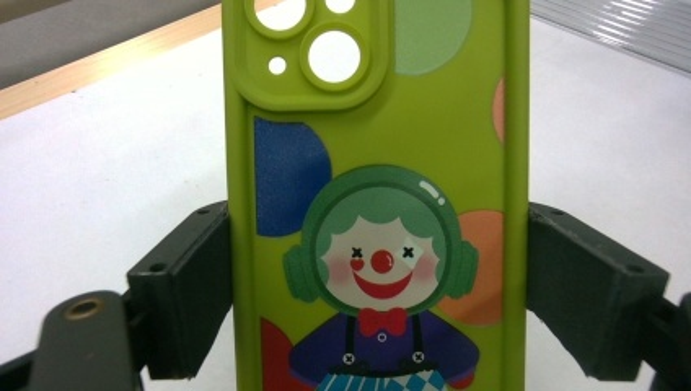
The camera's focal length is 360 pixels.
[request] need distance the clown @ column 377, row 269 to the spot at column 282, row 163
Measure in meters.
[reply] 0.032 m or so.
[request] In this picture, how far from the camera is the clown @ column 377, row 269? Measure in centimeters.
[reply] 8.0 cm, roughly.
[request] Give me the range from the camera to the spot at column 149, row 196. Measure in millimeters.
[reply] Its depth is about 222 mm.
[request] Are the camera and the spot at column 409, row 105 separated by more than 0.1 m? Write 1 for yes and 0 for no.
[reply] 0
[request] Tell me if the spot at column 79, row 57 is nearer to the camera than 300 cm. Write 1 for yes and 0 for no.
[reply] 1
